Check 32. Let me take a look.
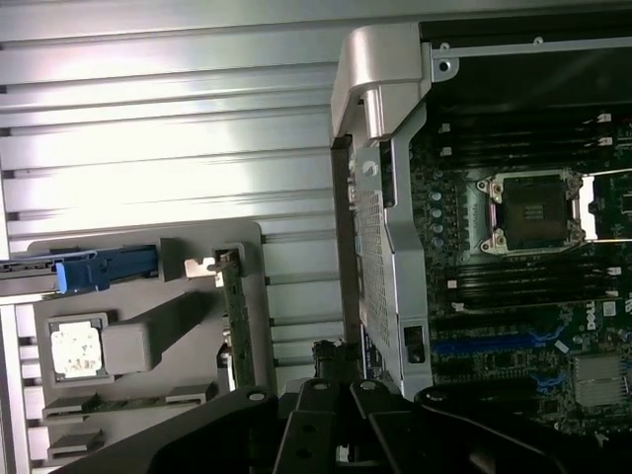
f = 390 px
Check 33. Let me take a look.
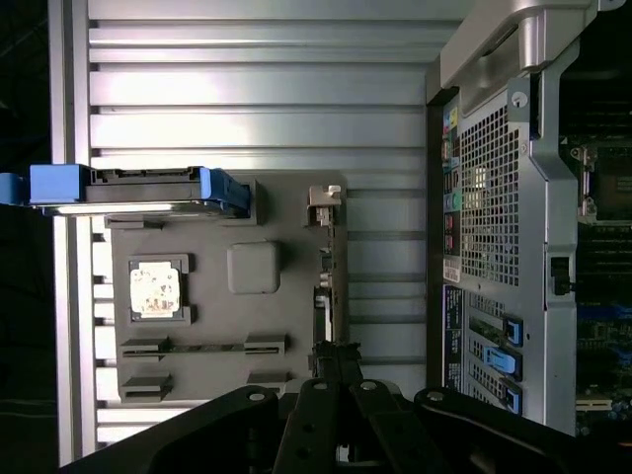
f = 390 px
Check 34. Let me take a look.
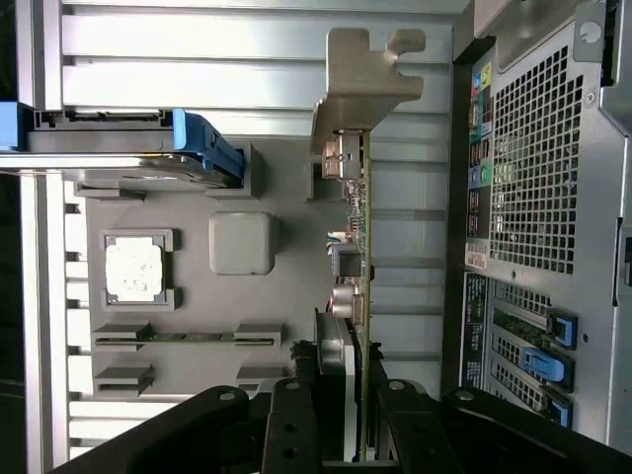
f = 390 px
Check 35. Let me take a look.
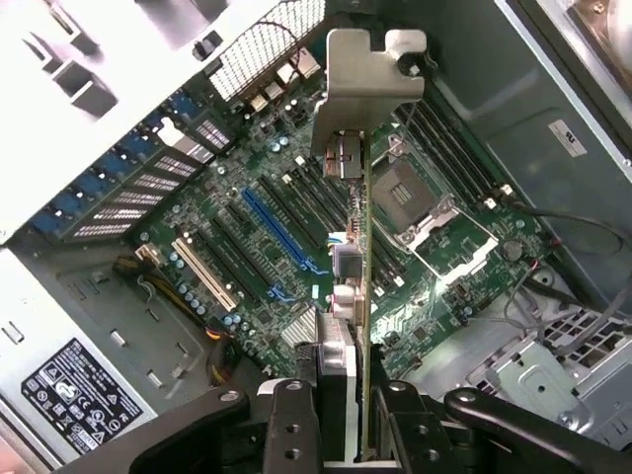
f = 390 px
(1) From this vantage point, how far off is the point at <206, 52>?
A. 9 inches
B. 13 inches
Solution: A
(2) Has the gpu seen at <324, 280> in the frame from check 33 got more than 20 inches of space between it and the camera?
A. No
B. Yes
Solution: A
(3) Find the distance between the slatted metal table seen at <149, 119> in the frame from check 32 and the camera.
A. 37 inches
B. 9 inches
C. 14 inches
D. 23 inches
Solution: C
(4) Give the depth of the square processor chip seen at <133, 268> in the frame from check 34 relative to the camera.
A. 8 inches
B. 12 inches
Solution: B
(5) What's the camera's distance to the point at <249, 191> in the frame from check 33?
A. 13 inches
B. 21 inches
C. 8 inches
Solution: A
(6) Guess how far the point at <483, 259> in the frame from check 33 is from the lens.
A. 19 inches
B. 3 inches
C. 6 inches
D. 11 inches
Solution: D
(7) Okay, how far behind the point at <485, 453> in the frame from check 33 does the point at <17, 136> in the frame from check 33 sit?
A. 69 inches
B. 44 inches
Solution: B
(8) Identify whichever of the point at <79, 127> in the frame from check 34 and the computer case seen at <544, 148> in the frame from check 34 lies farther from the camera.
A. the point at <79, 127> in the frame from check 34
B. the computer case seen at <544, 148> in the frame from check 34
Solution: B
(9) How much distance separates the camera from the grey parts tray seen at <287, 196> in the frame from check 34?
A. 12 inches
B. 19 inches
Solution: A
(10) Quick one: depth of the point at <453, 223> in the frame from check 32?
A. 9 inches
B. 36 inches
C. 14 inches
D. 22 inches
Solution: C
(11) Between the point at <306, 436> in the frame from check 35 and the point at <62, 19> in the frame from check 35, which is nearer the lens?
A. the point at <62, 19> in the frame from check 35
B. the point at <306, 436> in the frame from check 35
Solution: B
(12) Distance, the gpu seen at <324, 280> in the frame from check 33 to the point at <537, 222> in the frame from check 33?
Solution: 6 inches
